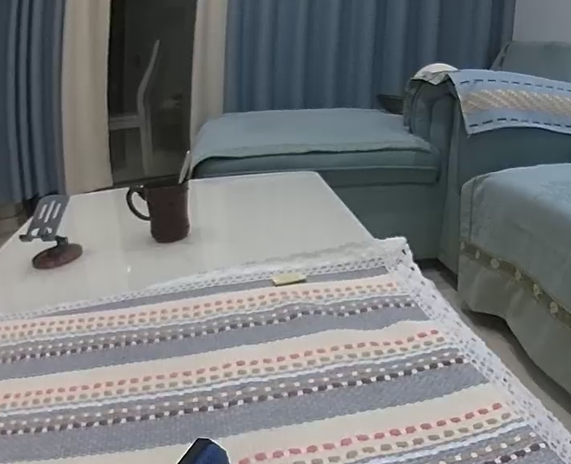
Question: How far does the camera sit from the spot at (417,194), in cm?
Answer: Somewhere near 142.9 cm.

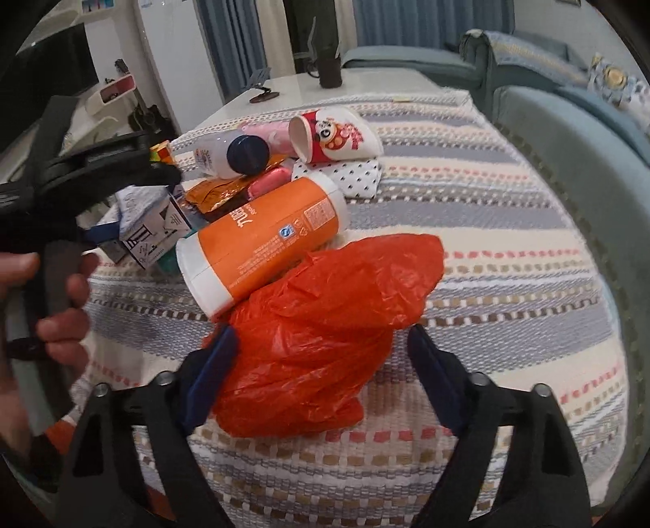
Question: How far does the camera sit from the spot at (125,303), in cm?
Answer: Somewhere near 19.2 cm.

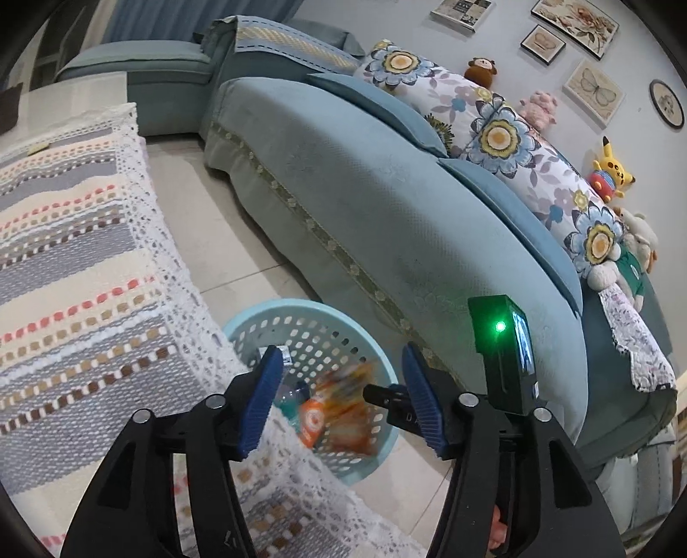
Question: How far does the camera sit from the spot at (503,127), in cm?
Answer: Somewhere near 75.1 cm.

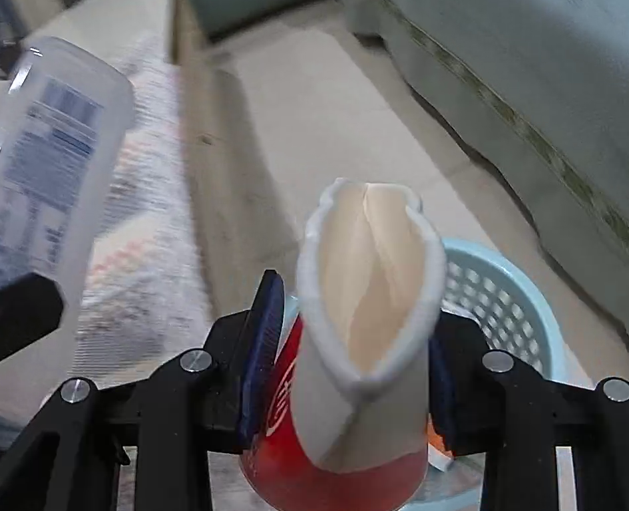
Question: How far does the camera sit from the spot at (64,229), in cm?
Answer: Somewhere near 11.5 cm.

